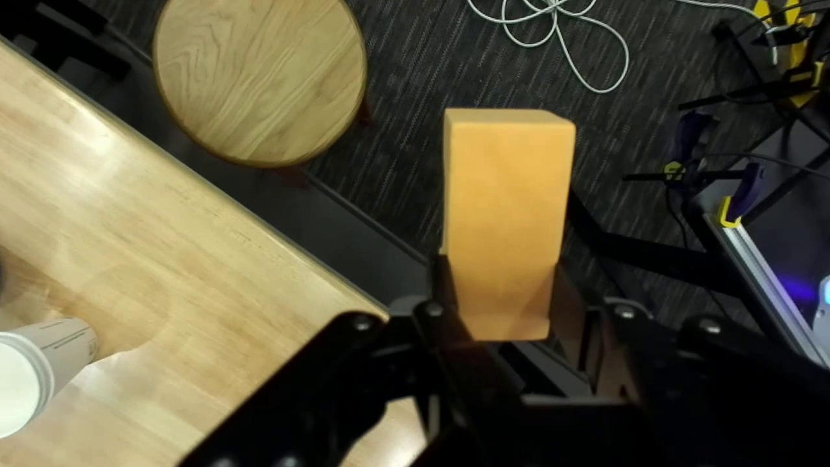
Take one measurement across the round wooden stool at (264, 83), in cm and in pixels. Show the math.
True size ≈ 34.5 cm
Endpoints: (158, 83), (364, 83)
Size in the image = 364 - 158 = 206 px
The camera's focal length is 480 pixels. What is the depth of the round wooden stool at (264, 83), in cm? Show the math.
Depth = focal length * true size / size in the image = 480 * 34.5 / 206 = 80.4 cm
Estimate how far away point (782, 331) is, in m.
0.686
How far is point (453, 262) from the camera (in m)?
0.162
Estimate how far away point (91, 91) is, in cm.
147.9
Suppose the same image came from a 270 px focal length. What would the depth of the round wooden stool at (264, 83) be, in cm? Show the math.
Depth = focal length * true size / size in the image = 270 * 34.5 / 206 = 45.2 cm
